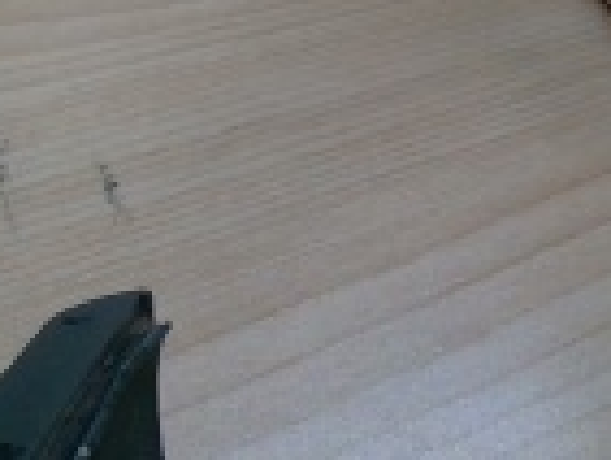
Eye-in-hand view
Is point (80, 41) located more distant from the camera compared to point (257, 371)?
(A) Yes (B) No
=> (A)
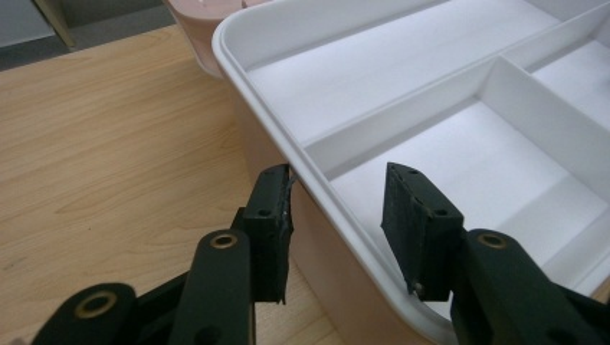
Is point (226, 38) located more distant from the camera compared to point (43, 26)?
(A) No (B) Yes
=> (A)
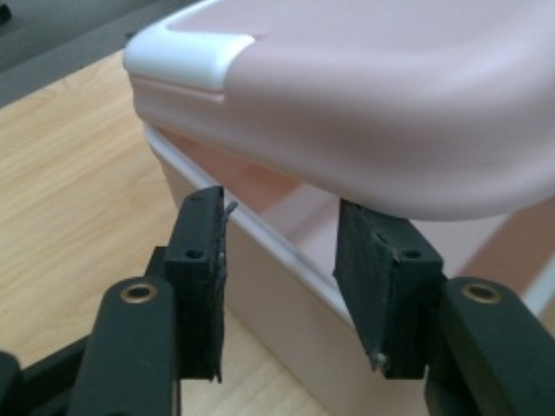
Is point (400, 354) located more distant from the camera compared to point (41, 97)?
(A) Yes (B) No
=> (B)
